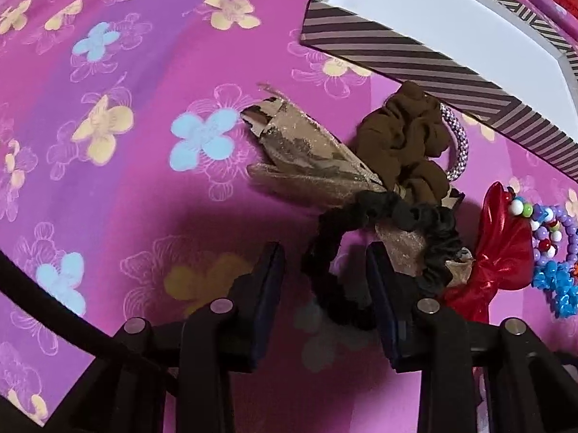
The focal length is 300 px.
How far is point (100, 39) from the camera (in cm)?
14.6
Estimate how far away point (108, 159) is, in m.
0.12
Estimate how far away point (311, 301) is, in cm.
12.3
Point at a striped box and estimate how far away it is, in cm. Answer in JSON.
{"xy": [335, 31], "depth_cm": 16.6}
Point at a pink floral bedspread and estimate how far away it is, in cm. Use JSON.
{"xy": [117, 55], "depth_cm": 14.5}
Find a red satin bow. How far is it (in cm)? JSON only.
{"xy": [503, 265], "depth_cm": 13.3}
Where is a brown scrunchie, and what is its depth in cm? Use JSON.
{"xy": [397, 140], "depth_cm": 14.3}
